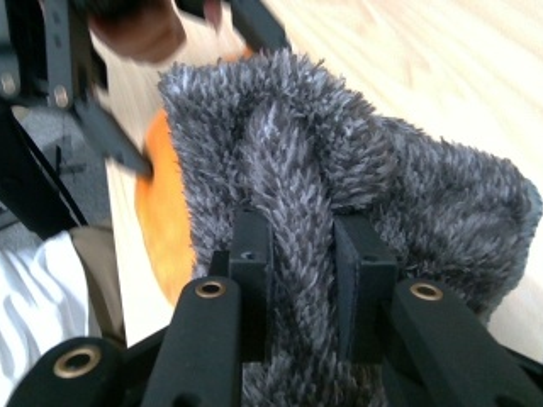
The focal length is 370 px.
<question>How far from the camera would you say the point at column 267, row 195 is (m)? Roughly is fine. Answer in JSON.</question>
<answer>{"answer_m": 0.09}</answer>
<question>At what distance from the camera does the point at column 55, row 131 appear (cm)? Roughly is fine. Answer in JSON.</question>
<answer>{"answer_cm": 152}</answer>
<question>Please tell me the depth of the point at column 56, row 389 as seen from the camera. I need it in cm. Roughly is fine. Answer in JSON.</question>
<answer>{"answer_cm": 5}</answer>
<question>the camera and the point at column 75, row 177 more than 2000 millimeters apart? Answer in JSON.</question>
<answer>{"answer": false}</answer>
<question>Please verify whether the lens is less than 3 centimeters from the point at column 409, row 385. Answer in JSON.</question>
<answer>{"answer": false}</answer>
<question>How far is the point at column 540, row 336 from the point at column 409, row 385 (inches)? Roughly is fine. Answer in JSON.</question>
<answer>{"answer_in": 6}</answer>
